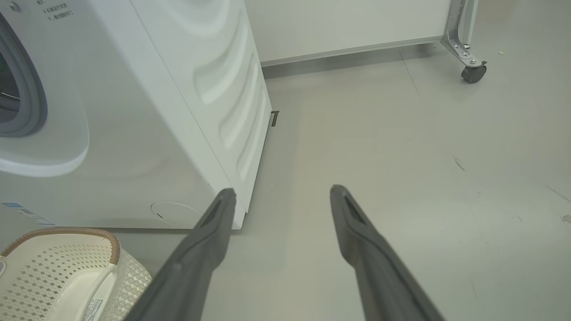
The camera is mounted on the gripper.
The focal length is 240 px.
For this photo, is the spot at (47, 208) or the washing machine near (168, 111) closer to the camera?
the washing machine near (168, 111)
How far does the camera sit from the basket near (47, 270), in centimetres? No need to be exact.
roughly 47 centimetres
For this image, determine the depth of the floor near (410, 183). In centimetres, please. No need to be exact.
roughly 52 centimetres
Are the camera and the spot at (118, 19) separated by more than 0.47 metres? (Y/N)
N
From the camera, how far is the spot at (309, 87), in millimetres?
roughly 862 millimetres
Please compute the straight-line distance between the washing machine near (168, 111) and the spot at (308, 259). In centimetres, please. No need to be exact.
roughly 34 centimetres
